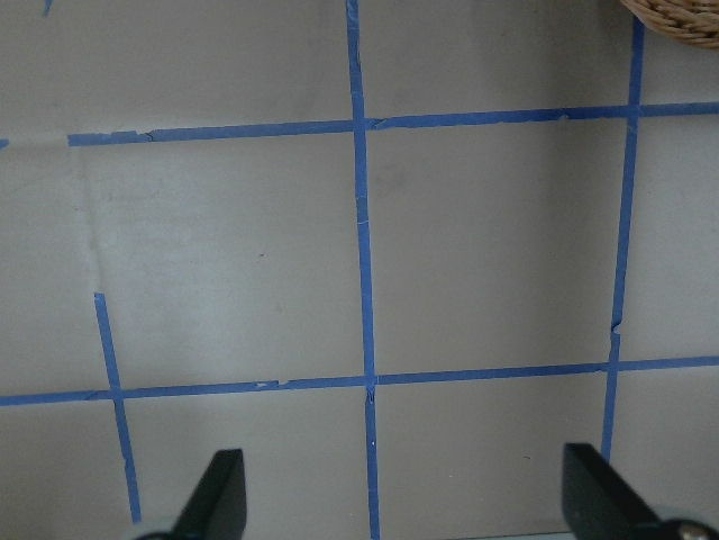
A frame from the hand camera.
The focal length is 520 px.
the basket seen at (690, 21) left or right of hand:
right
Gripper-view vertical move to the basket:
up
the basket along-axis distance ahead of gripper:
225 millimetres
